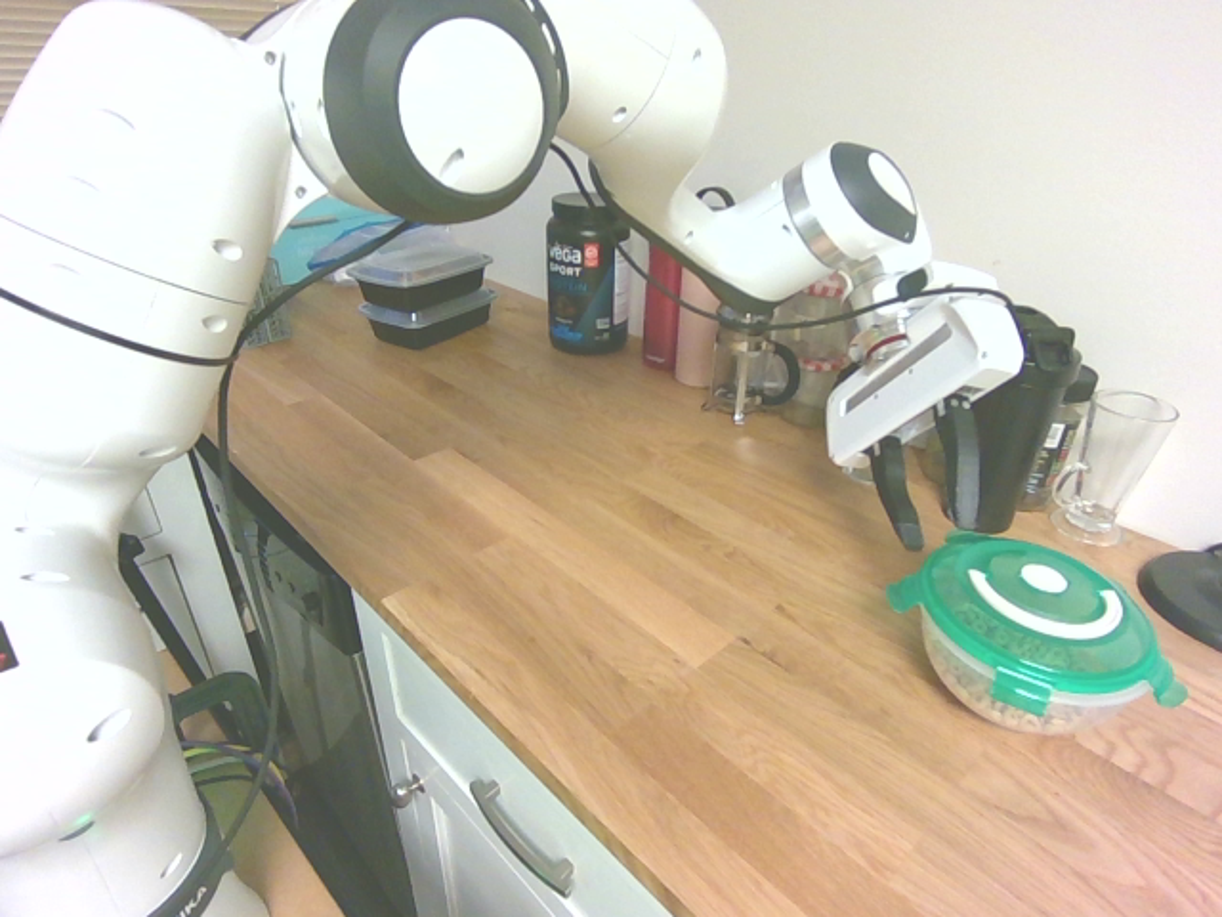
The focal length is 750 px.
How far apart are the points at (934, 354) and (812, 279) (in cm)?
12.5
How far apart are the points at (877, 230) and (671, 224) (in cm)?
16.6
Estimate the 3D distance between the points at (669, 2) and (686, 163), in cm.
9.8
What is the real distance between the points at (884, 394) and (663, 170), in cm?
27.6
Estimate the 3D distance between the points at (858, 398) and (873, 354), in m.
0.051
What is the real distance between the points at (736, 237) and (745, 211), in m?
0.025
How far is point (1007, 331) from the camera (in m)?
0.542
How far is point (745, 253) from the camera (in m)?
0.645
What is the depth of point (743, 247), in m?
0.645
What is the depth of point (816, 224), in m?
0.602
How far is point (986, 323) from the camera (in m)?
0.539
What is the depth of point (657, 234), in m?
0.594
